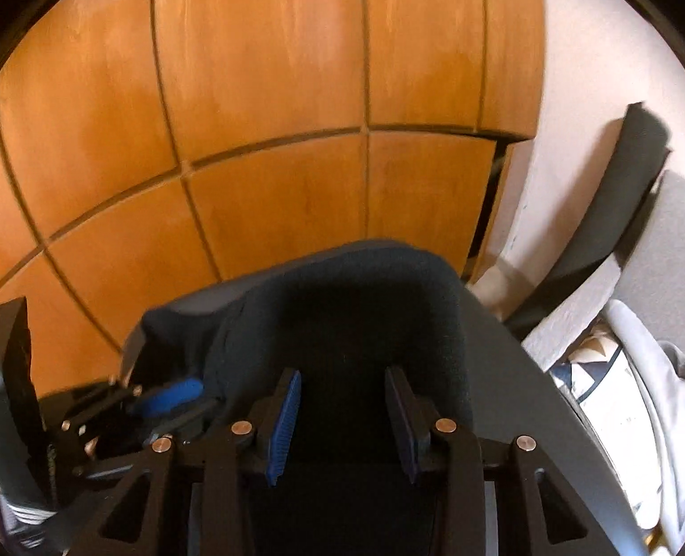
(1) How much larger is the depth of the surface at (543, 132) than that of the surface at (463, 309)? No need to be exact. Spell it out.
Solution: fifteen inches
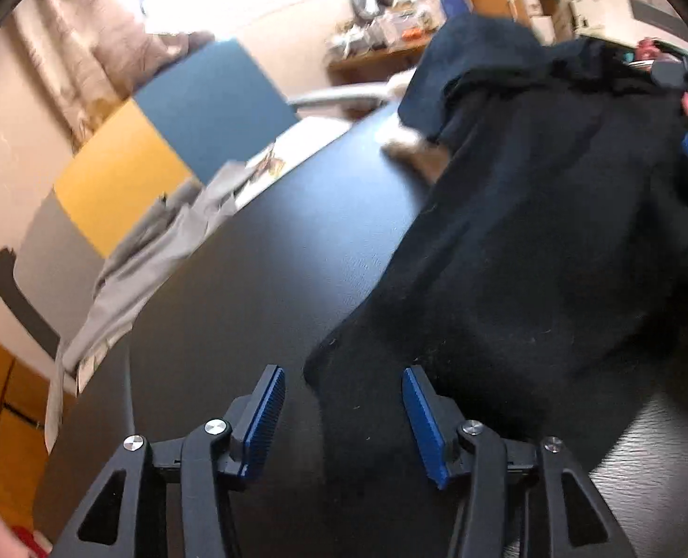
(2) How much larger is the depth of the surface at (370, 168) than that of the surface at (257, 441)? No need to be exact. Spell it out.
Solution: nine inches
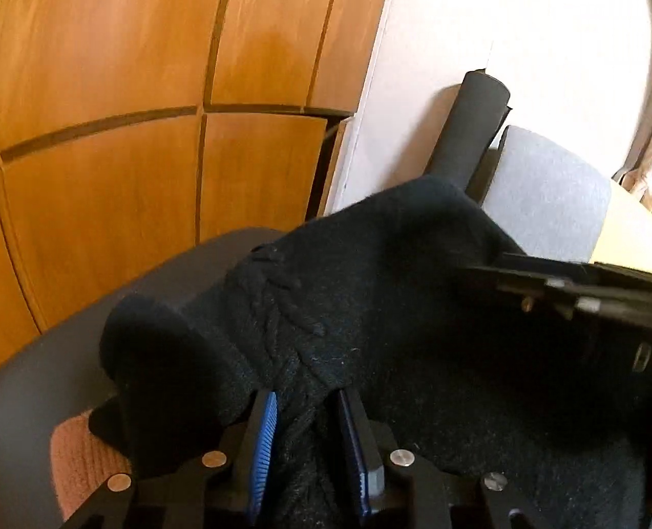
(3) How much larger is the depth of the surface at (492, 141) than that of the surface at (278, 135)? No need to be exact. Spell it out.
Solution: five inches
